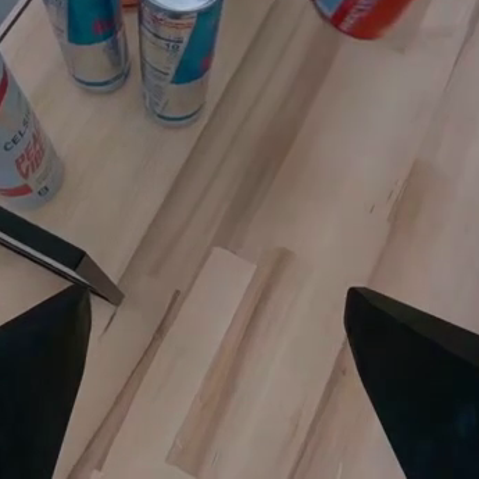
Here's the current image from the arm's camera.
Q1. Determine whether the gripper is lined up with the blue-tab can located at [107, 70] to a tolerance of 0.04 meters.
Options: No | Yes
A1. No

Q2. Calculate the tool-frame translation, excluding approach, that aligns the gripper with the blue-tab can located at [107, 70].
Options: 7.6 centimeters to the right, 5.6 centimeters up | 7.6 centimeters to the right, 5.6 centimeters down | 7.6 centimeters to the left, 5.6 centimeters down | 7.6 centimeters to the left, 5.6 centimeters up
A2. 7.6 centimeters to the left, 5.6 centimeters up

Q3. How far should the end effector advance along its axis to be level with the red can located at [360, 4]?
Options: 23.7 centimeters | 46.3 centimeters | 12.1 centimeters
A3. 23.7 centimeters

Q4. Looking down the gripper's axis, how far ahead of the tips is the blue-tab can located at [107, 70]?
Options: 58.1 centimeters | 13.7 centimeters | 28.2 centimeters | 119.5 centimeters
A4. 28.2 centimeters

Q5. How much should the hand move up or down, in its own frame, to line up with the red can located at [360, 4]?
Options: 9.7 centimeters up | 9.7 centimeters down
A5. 9.7 centimeters up

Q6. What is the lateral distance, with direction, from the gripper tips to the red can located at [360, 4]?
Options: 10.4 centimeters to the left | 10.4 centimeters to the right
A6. 10.4 centimeters to the right

